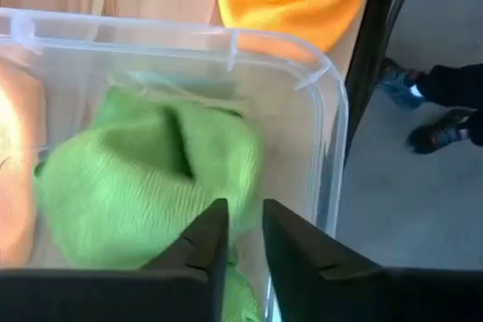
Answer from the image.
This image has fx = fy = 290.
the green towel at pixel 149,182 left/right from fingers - left by 5.1 centimetres
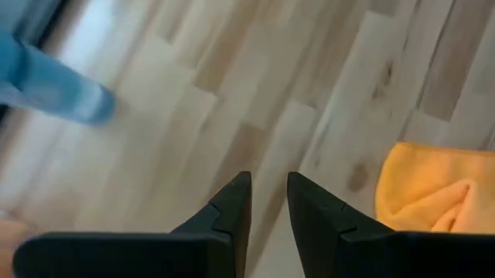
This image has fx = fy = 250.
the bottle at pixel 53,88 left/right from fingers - left by 20.6 centimetres
